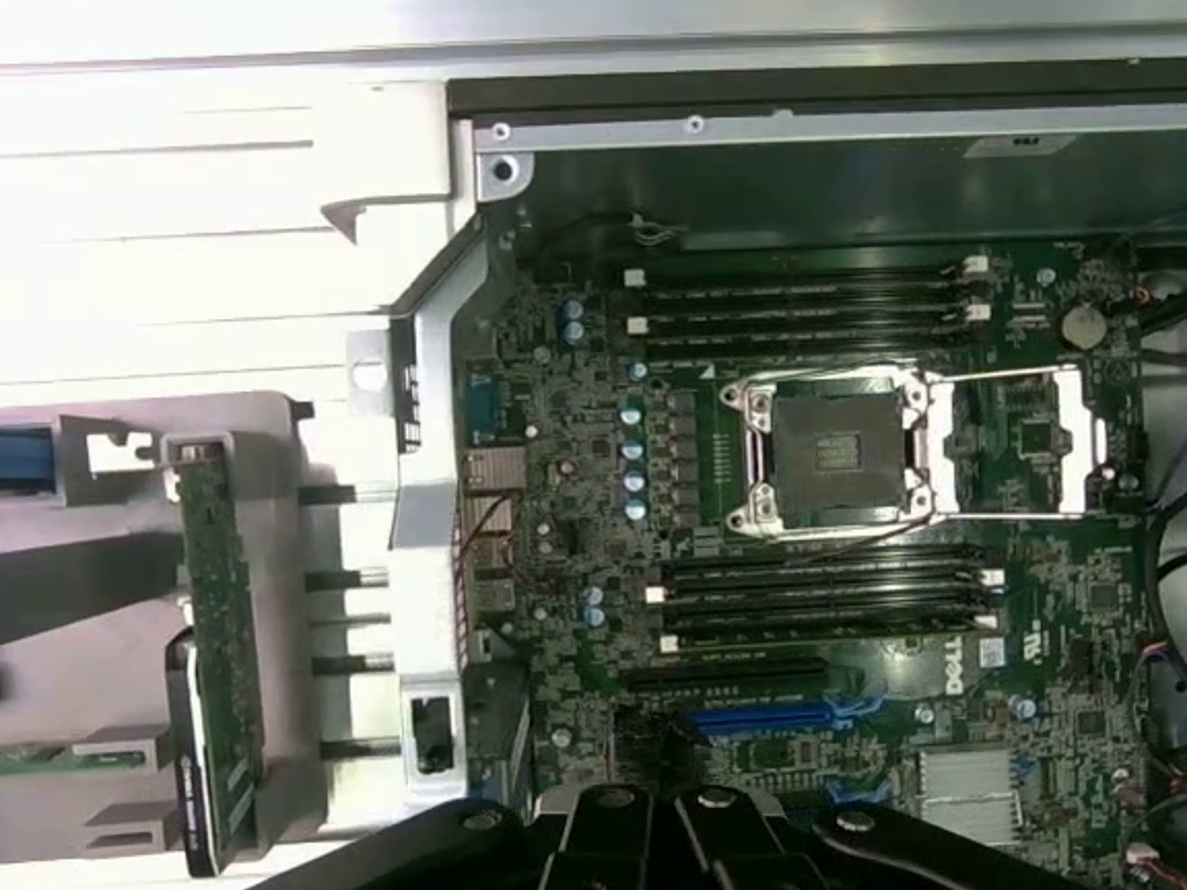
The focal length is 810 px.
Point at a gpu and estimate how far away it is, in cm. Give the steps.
Pixel: (221, 645)
Edge pixels: (189, 441), (229, 862)
Span in pixels = √((229 − 189)² + (862 − 441)²) = 423 px
Real span ≈ 16.3 cm
Depth = focal length × real span / span in pixels = 810 × 16.3 / 423 = 31.2 cm
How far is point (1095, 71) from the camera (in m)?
0.21
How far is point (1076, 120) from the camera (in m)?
0.21
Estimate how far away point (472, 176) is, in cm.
20.8
